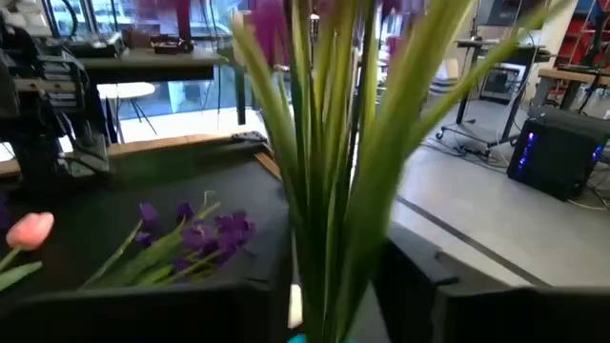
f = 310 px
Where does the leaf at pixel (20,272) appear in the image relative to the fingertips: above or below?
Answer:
The leaf at pixel (20,272) appears below the fingertips in the image.
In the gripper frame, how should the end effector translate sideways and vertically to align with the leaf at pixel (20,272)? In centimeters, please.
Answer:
The gripper should go 31.8 cm to the left and 15.8 cm down.
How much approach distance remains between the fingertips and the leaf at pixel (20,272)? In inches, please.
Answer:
6.7 in in the pointing direction.
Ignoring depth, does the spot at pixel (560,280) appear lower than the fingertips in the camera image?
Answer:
Yes.
